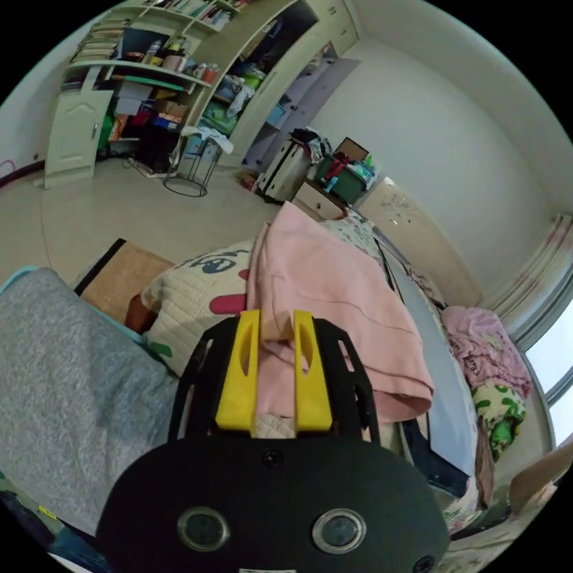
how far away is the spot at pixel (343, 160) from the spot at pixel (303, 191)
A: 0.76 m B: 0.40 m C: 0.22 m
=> A
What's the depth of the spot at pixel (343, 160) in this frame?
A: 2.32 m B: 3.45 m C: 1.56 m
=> A
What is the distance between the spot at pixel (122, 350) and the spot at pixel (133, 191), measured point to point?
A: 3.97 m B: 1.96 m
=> B
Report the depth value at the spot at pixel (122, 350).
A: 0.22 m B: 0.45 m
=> A
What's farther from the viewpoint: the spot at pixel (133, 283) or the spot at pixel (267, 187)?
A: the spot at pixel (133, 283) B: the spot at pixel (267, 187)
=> B
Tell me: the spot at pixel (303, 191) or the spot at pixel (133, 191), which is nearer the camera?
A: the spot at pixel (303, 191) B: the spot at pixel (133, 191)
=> B
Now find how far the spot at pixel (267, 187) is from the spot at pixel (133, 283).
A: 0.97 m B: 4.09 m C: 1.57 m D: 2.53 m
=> D
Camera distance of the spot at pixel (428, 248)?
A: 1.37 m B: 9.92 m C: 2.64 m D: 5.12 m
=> C
